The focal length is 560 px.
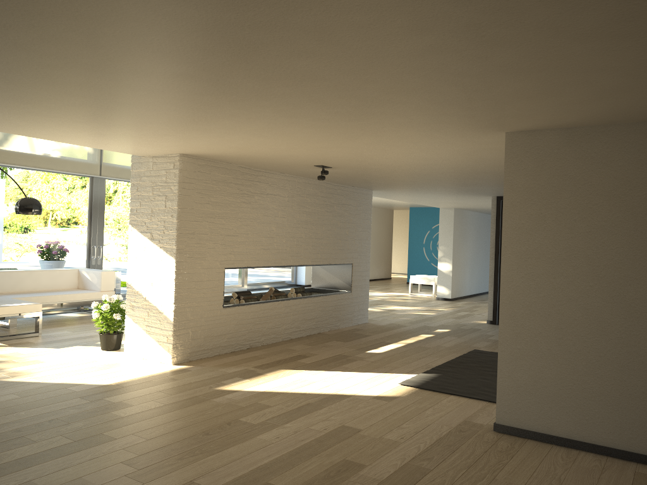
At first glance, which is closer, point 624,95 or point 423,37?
point 423,37

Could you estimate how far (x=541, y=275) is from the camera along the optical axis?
138 inches

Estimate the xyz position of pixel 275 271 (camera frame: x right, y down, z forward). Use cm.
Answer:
(-113, 87, 1329)

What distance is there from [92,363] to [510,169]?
3.97 m

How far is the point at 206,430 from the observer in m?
3.48

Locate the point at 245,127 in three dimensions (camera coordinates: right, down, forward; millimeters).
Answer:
(-533, -734, 3826)

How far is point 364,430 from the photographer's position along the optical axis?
358cm

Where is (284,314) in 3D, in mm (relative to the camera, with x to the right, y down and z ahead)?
(-455, 924, 6561)

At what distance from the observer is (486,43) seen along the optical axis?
2.05m

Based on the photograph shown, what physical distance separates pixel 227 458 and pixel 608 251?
8.17ft

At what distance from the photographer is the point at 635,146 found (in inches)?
128

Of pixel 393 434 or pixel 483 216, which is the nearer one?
pixel 393 434

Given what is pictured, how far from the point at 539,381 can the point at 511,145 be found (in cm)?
150

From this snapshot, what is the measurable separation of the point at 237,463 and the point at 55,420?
1.36 meters

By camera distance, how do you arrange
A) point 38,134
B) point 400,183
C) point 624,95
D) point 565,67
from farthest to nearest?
point 400,183 → point 38,134 → point 624,95 → point 565,67

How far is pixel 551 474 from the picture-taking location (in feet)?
9.81

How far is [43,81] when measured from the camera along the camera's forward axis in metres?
2.81

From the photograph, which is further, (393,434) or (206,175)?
(206,175)

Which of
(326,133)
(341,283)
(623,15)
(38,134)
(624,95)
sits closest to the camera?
(623,15)

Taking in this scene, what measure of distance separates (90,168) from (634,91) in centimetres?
810

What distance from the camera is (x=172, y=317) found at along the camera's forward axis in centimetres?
516

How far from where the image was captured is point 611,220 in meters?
3.30

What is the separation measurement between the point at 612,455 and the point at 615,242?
124cm
